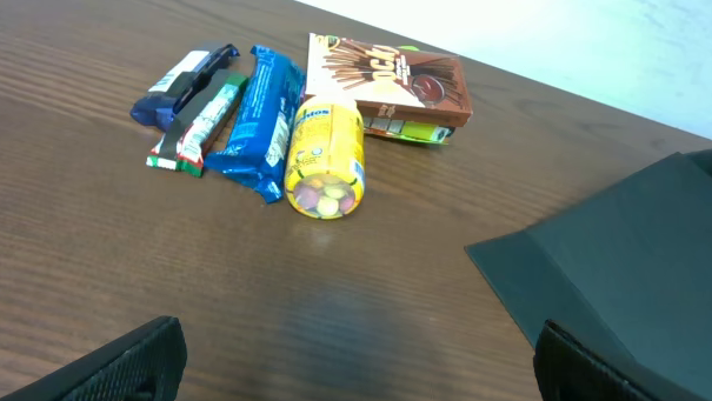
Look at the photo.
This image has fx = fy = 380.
Tell me if point [218, 360] is farther away than point [142, 20]. (Y/N) Answer: N
Point [152, 313] vs point [677, 326]: is the first one farther from the camera? (Y/N) Answer: N
Depth of point [539, 194] from the viewer? Tell me briefly. Answer: It's roughly 400 mm from the lens.
How much distance separates the camera from point [474, 46]? Tell me briefly. Answer: Close to 591 mm.
